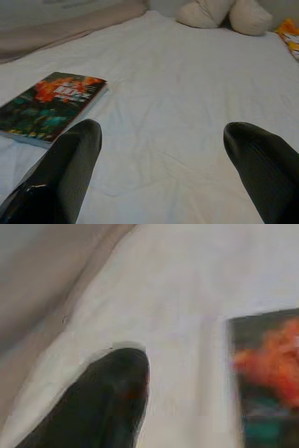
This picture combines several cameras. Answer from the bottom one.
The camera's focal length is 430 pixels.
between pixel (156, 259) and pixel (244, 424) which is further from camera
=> pixel (156, 259)
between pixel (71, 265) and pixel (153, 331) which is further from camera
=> pixel (71, 265)
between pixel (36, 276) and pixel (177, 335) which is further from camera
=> pixel (36, 276)
